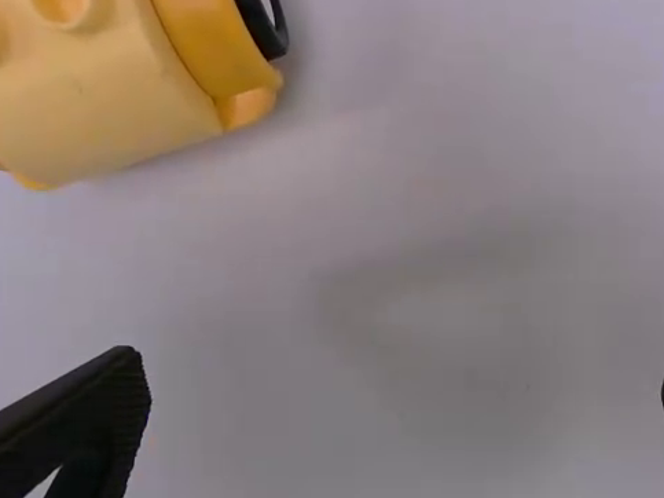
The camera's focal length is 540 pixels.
To line up with the pale yellow plastic block at (70, 63), the gripper must shift left.
Depth-wise, along the approach, the pale yellow plastic block at (70, 63) lies in front of the fingers by 0.7cm.
